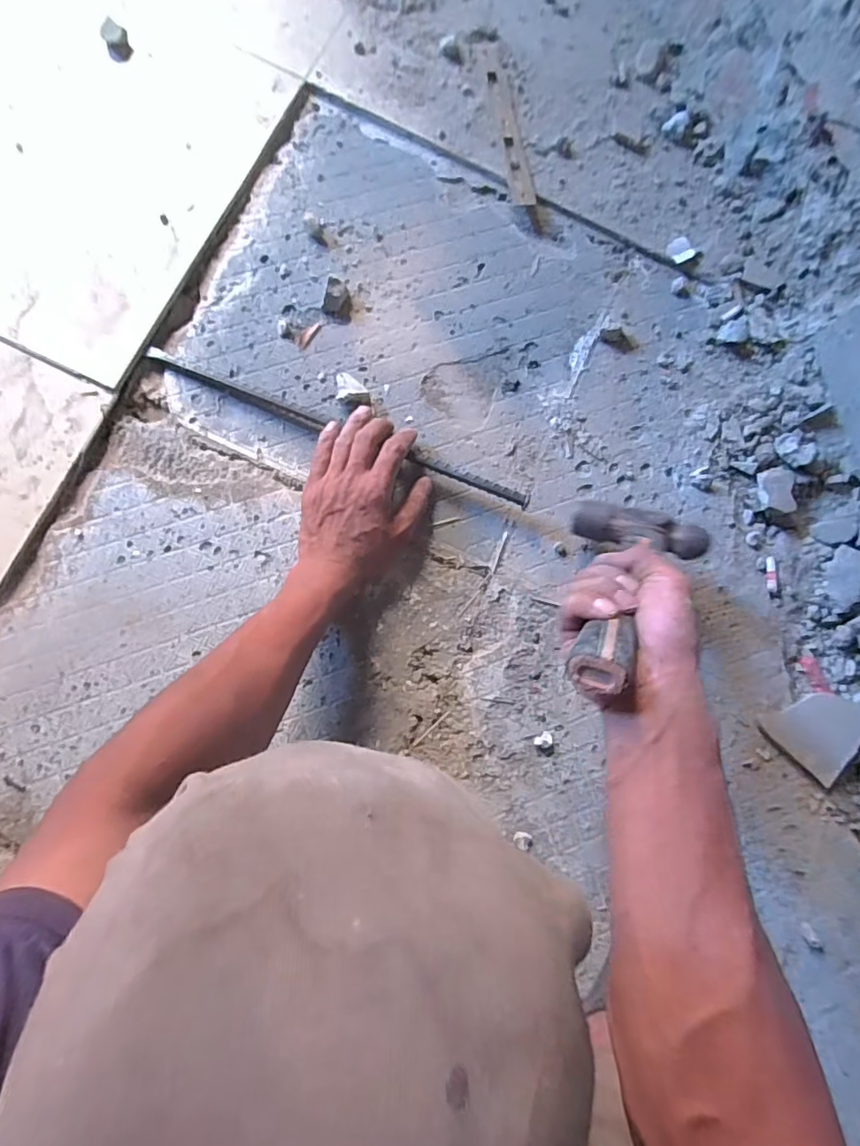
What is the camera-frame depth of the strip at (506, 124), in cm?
59.8
